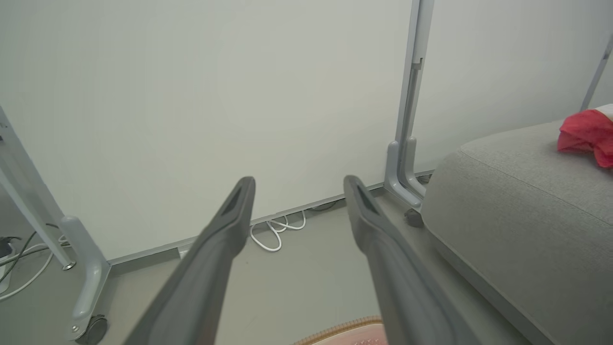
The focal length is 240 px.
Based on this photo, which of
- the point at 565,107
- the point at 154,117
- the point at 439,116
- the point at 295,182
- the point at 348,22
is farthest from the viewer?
the point at 565,107

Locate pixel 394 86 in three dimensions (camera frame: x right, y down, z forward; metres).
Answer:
(0.272, -0.246, 0.720)

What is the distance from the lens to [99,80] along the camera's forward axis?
0.46 metres

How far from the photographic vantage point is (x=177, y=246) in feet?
2.27

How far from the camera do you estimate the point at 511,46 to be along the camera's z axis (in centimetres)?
80.8

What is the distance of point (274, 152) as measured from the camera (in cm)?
67.2

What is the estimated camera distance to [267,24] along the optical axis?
527 mm

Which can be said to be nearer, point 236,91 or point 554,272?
point 554,272

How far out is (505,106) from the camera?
942mm

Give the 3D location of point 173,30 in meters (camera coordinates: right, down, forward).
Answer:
(-0.274, -0.278, 0.470)

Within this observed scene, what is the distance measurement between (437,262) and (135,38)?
91.3 centimetres

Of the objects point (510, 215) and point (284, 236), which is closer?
point (510, 215)

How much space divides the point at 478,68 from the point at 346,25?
0.55 metres

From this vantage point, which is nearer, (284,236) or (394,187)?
(284,236)

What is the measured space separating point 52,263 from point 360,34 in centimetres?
121.5

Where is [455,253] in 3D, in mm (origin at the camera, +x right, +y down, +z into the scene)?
(350, 207, 540)

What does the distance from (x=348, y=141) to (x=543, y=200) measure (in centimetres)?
47.7

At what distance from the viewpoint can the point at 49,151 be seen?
0.48 metres

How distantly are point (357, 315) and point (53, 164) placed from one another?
0.77 meters

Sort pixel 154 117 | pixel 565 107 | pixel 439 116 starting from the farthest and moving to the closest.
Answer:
pixel 565 107, pixel 439 116, pixel 154 117

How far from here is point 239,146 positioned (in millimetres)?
628

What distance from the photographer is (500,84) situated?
874 millimetres

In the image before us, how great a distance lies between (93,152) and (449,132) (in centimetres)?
111.4
